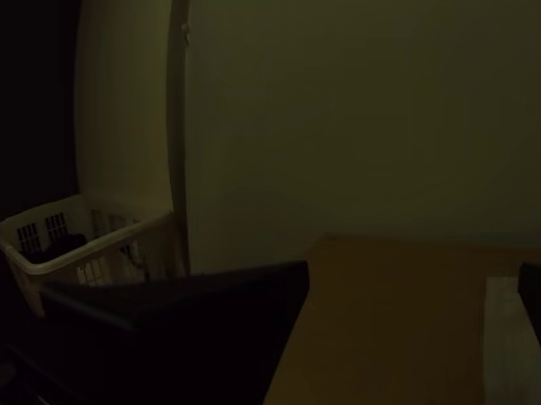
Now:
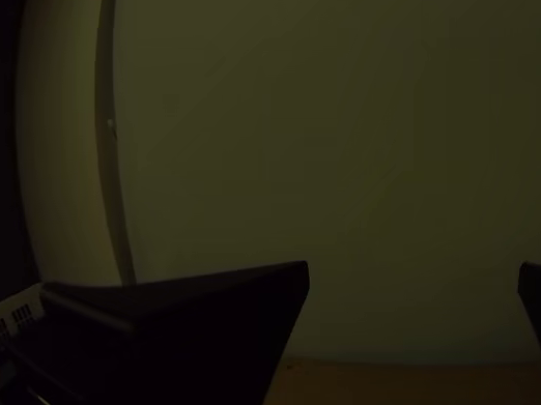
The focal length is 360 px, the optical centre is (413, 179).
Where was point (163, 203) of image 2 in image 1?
[229, 86]
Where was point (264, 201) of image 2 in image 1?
[331, 76]
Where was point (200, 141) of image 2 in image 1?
[276, 28]
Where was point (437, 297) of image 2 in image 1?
[482, 170]
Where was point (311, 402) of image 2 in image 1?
[351, 260]
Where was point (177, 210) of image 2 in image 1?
[243, 91]
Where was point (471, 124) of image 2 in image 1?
[516, 15]
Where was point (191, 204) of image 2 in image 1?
[258, 84]
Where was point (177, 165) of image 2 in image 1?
[250, 50]
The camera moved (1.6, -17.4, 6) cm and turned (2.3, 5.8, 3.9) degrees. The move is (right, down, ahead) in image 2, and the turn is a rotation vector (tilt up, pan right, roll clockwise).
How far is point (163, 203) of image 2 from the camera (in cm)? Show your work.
Match in image 1: (229, 86)
Lens distortion: too large to triangulate
Depth by eye ≈ 52.8 cm
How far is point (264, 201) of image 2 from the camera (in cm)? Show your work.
Match in image 1: (331, 76)
Lens distortion: too large to triangulate
Depth by eye ≈ 51.1 cm
